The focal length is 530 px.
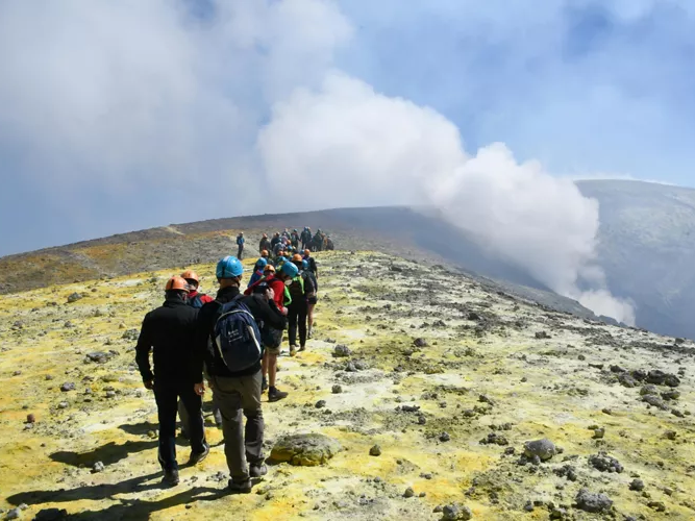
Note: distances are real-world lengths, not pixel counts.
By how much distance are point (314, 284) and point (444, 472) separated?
6.86 meters

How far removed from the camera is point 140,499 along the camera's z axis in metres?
5.53

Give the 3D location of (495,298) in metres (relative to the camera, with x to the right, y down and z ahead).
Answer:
(6.26, 1.61, 22.20)

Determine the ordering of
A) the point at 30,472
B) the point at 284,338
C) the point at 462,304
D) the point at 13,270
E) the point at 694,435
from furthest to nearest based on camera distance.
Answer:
1. the point at 13,270
2. the point at 462,304
3. the point at 284,338
4. the point at 694,435
5. the point at 30,472

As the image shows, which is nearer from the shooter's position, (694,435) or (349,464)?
(349,464)

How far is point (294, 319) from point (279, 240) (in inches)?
770

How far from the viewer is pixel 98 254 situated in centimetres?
4231

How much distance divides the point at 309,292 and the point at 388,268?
17.2 m

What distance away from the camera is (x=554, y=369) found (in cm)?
1140

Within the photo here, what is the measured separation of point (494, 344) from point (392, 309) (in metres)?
5.15

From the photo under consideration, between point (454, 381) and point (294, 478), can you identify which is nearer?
point (294, 478)

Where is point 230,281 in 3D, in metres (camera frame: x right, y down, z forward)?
(-1.22, 0.23, 5.69)

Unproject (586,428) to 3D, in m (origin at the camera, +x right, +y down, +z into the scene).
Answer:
(3.55, 2.50, 7.73)

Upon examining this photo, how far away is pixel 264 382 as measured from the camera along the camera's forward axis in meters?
9.34

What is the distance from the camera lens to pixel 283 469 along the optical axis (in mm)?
6169

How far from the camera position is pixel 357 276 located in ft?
84.9

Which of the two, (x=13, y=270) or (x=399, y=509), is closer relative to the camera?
(x=399, y=509)

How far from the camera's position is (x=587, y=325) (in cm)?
1767

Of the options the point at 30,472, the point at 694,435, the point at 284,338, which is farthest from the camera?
the point at 284,338

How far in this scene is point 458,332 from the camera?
600 inches

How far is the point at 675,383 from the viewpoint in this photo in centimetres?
1027

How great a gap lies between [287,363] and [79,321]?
9228mm

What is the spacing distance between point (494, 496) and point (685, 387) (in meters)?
7.02
